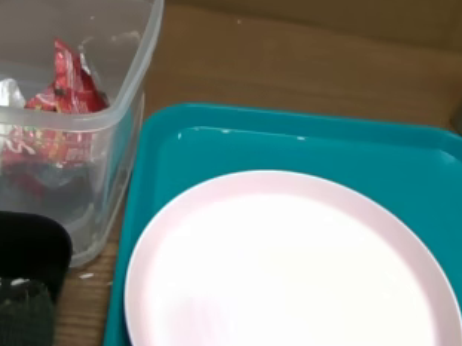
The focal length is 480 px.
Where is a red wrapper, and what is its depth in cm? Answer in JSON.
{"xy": [45, 153], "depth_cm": 22.7}
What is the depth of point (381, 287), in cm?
29.8
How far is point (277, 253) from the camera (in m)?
0.30
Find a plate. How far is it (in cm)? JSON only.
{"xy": [290, 300], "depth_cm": 27.7}
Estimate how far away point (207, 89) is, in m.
0.45
